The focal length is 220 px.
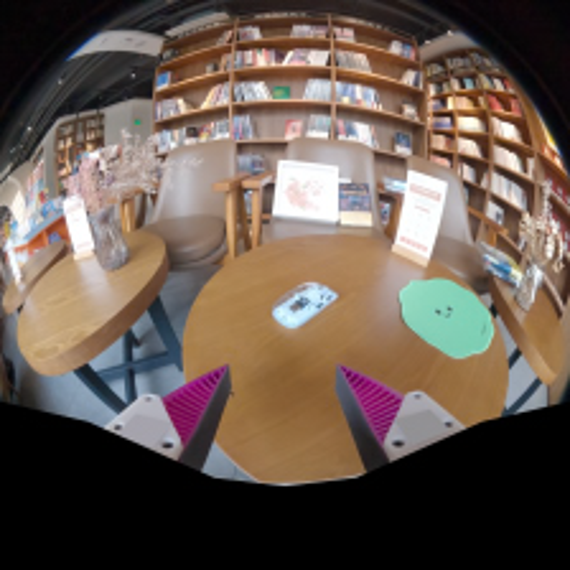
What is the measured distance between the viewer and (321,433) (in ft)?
0.617

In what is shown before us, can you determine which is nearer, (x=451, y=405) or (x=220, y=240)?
(x=451, y=405)

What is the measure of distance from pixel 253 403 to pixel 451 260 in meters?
0.925

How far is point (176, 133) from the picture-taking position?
157.8 cm

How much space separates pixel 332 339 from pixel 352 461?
0.171m

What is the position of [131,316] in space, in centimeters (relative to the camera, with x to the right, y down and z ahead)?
(-29.2, 6.2, 34.4)

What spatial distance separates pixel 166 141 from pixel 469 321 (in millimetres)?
2477

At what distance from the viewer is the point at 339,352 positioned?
0.279 metres

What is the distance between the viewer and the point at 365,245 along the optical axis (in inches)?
21.58

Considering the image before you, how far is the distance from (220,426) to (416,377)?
24.6 cm

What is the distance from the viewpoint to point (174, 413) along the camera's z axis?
8.5cm

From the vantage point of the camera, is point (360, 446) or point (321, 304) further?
point (321, 304)

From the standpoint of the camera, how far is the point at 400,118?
4.475 feet

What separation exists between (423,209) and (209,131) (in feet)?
6.628

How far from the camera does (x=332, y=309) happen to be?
1.148 ft

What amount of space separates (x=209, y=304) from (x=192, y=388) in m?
0.250

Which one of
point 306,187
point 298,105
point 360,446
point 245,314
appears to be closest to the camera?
point 360,446

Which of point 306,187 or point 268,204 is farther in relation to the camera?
point 268,204

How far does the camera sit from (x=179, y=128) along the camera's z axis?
1.685m

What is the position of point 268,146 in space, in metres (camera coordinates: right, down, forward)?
(-0.163, -1.335, 1.860)

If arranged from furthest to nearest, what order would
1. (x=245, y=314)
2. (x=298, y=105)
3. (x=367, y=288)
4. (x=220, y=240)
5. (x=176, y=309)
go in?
(x=298, y=105)
(x=176, y=309)
(x=220, y=240)
(x=367, y=288)
(x=245, y=314)

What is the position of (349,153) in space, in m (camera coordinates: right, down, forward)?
(0.323, -0.651, 0.944)

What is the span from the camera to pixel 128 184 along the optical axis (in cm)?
32.2
